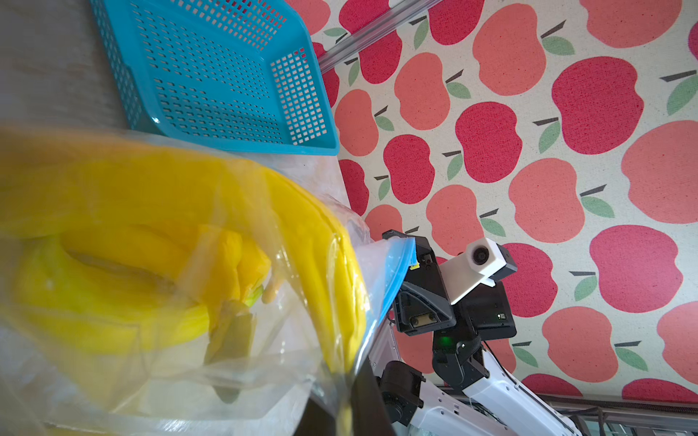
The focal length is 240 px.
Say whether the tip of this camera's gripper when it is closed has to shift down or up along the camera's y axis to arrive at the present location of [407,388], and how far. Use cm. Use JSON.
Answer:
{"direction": "down", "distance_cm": 24.7}

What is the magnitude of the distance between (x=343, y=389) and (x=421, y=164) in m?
0.680

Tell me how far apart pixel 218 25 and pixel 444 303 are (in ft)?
1.687

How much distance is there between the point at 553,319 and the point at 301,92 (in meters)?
0.793

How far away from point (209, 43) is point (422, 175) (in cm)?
55.8

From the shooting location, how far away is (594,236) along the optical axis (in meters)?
0.558

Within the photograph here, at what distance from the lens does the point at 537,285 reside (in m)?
0.620

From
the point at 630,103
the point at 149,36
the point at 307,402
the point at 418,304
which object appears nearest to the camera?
the point at 307,402

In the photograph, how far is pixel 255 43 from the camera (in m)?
0.466

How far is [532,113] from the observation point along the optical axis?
57.5cm

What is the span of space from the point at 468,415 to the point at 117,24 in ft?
2.084

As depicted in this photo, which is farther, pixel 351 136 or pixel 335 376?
pixel 351 136

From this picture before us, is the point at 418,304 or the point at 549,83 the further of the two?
the point at 549,83

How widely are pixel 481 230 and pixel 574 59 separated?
0.403 meters

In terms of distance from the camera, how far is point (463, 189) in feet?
2.158

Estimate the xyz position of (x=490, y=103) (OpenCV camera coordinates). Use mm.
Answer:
(363, -257, 607)

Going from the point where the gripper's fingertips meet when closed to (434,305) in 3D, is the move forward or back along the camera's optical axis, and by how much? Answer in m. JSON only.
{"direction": "forward", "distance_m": 0.174}

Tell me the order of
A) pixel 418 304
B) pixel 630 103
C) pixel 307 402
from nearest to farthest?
1. pixel 307 402
2. pixel 418 304
3. pixel 630 103

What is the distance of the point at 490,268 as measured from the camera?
0.260 metres

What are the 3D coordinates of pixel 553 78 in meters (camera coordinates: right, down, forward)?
(0.474, -0.287, 0.551)

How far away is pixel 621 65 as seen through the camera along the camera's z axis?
50.4cm

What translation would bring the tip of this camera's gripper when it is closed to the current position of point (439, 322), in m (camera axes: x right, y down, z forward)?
(0.109, 0.066, 0.183)

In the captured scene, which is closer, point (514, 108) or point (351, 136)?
point (514, 108)

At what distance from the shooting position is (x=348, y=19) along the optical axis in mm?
639

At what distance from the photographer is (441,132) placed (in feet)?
2.170

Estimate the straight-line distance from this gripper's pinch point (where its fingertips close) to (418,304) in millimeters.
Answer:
217

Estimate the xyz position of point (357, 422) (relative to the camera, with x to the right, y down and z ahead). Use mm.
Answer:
(3, 48, 60)
